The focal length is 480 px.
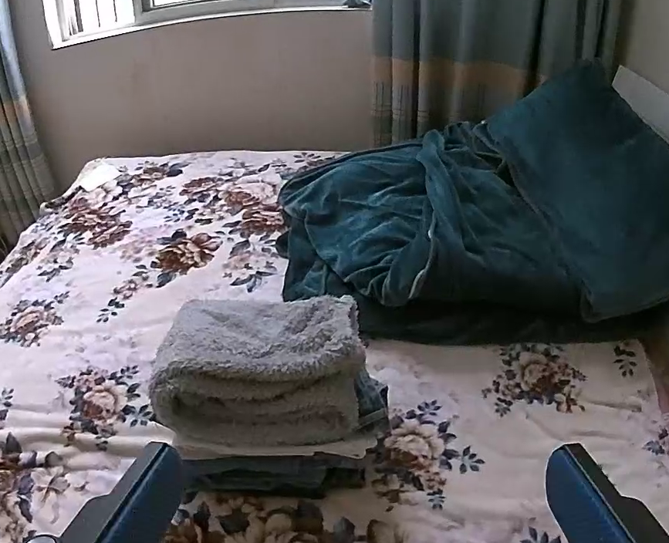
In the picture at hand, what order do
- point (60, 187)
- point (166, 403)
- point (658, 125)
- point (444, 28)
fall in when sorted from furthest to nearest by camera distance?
1. point (60, 187)
2. point (444, 28)
3. point (658, 125)
4. point (166, 403)

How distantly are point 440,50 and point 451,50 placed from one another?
0.114 ft

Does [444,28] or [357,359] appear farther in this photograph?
[444,28]

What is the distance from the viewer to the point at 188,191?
4.429ft

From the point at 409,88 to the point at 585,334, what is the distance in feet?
3.199

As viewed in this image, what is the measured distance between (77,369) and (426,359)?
2.198 feet

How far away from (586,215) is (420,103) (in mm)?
798

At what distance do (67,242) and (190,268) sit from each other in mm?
431

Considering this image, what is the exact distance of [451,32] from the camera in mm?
1366

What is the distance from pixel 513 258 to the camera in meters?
0.846

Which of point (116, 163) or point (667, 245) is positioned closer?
point (667, 245)

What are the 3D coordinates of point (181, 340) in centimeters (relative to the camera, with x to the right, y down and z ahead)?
(-18.6, 8.1, 55.4)

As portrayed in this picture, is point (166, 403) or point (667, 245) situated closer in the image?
point (166, 403)

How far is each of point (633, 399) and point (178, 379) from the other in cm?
79.5

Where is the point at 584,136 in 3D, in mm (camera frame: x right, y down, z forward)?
(549, -311, 927)

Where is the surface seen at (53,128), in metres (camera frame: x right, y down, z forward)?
(-1.252, -0.660, 1.792)

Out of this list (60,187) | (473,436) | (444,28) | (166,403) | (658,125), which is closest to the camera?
(166,403)

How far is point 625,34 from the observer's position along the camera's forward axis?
3.997ft

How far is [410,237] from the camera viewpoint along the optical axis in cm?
92.2

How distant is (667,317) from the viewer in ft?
2.777

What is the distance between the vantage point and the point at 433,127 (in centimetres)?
156.1

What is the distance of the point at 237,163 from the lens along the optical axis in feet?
4.839

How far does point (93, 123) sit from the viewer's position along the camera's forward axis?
1.769 metres
